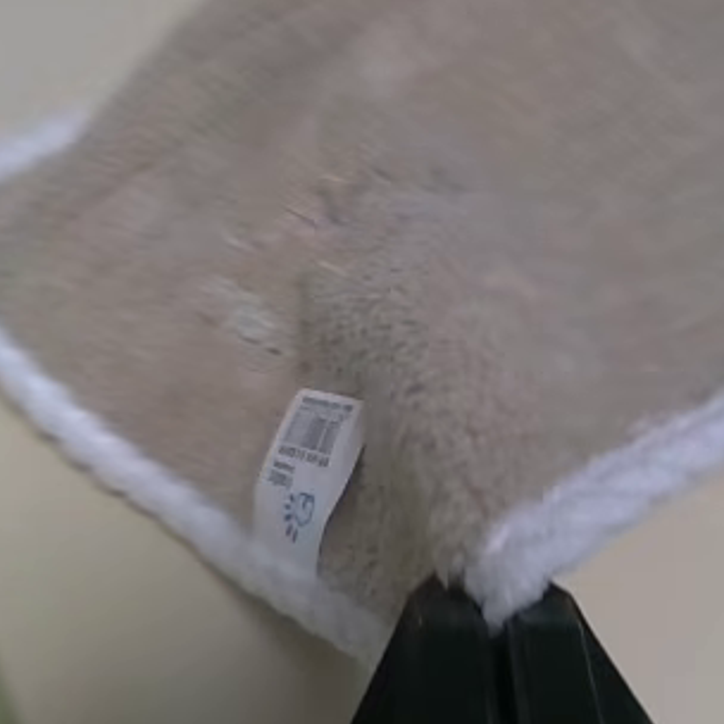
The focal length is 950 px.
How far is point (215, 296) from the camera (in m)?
0.188
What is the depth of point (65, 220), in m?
0.204
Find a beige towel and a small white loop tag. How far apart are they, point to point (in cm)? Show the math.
Beige towel: pixel (589, 194), depth ≈ 19.4 cm
Small white loop tag: pixel (320, 439), depth ≈ 15.8 cm
Difference across the image ≈ 7.5 cm
Depth difference = 19.4 - 15.8 = 3.6 cm
Total distance = sqrt(difference across the image^2 + depth difference^2) = sqrt(7.5^2 + 3.6^2) = 8.3 cm
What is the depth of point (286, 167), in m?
0.201
